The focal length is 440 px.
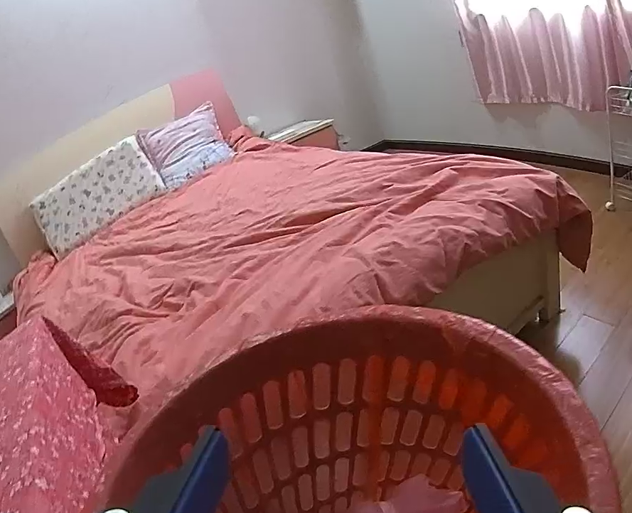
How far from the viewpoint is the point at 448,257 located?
813mm

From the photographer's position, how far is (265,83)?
269.8 centimetres

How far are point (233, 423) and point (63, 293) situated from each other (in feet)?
4.809

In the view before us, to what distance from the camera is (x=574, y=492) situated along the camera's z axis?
5.51 inches

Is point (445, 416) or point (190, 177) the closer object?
point (445, 416)

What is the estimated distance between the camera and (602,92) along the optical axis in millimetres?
1660

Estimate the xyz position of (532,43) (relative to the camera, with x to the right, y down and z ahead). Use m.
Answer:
(1.086, -1.166, 1.897)

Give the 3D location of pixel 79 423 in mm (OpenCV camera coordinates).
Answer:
(-249, 161, 381)

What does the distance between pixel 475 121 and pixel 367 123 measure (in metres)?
0.913

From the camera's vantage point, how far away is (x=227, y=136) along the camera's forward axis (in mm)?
2464

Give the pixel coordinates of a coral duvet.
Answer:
[293, 239]

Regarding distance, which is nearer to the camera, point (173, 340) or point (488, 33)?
point (173, 340)

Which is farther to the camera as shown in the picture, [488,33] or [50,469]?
[488,33]

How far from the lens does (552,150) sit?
215.6cm

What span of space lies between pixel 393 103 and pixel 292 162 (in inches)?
60.64

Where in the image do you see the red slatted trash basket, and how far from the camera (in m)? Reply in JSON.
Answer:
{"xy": [549, 389], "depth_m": 0.176}

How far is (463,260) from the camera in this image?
0.828 metres

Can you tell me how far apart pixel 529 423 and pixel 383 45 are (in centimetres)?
305.8

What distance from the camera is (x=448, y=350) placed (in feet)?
0.791
